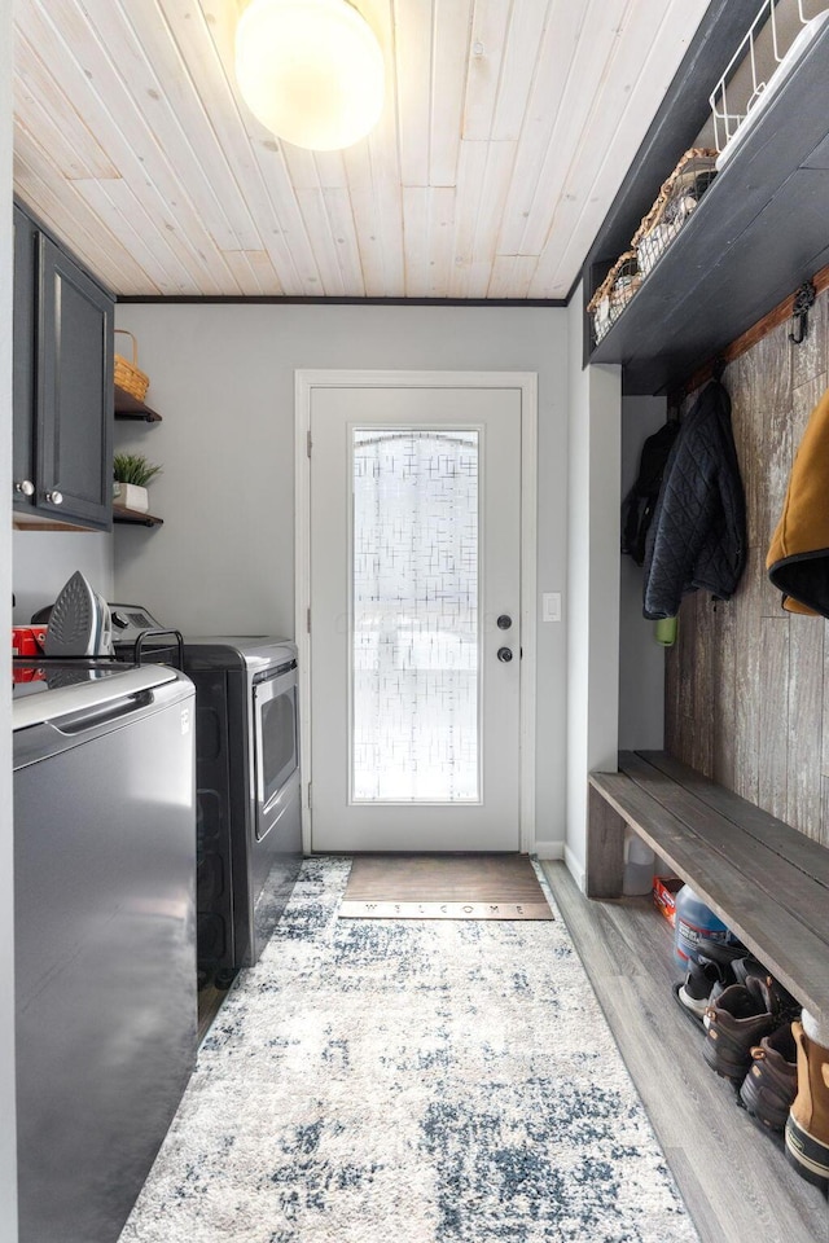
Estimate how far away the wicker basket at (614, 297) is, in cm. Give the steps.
Edges: (637, 257), (590, 330)
Actual size ≈ 26.6 cm
Size in pixels = √((637 - 590)² + (330 - 257)²) = 87 px
Focal length ≈ 670 px
Distance from the camera = focal length × actual size / size in pixels = 670 × 26.6 / 87 = 204.9 cm
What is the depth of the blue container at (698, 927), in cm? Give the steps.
Edges: (685, 884), (685, 970)
Actual size ≈ 23.7 cm
Size in pixels = 970 - 884 = 86 px
Distance from the camera = focal length × actual size / size in pixels = 670 × 23.7 / 86 = 184.6 cm
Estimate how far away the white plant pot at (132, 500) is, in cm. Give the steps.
Edges: (112, 498), (148, 498)
Actual size ≈ 13.2 cm
Size in pixels = 148 - 112 = 36 px
Distance from the camera = focal length × actual size / size in pixels = 670 × 13.2 / 36 = 245.7 cm
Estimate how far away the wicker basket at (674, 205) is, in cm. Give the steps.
Edges: (715, 151), (637, 269)
Actual size ≈ 33.1 cm
Size in pixels = √((715 - 637)² + (269 - 151)²) = 141 px
Distance from the camera = focal length × actual size / size in pixels = 670 × 33.1 / 141 = 157.3 cm
